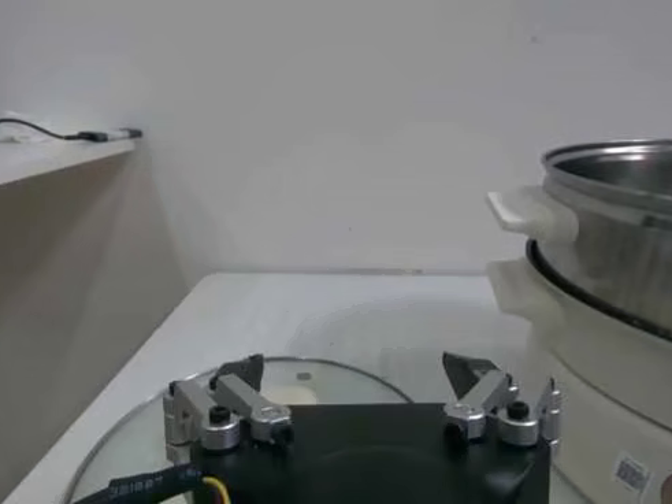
the point at <538, 174> depth estimate: 624 mm.
the lid at <136, 432> depth value: 382 mm.
range the lid at <136, 432> to the steamer at <669, 233>: 408 mm.
estimated depth of the steamer at <669, 233>: 221 mm.
